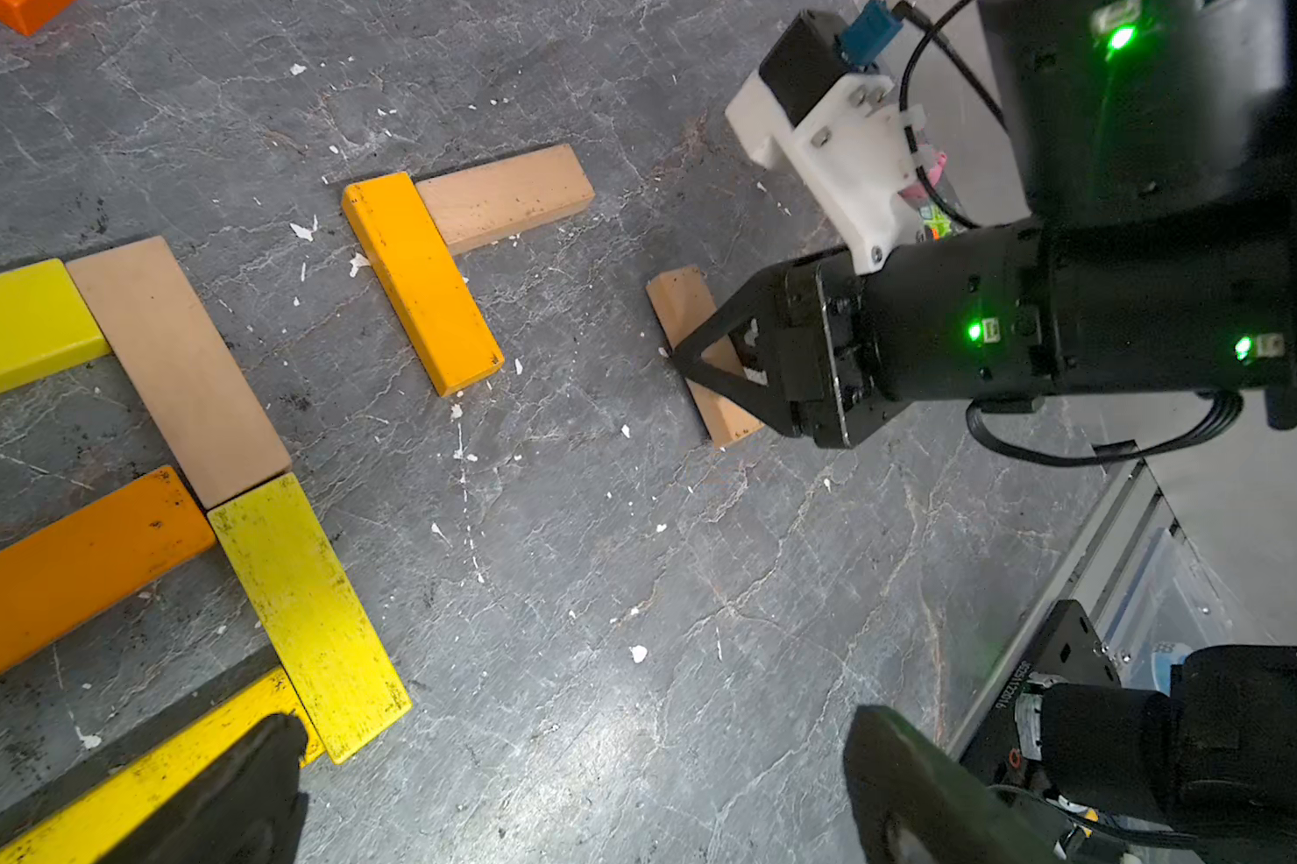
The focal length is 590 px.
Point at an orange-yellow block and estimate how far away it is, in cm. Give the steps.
Location: (385, 210)
Edges: (371, 181), (474, 382)
Apparent size = sqrt((474 - 371)^2 + (382 - 181)^2) = 226 px
Physical size ≈ 9.0 cm
Depth = focal length * physical size / apparent size = 590 * 9.0 / 226 = 23.5 cm
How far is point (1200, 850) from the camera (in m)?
0.282
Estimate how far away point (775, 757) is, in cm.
28.1
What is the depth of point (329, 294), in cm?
24.2
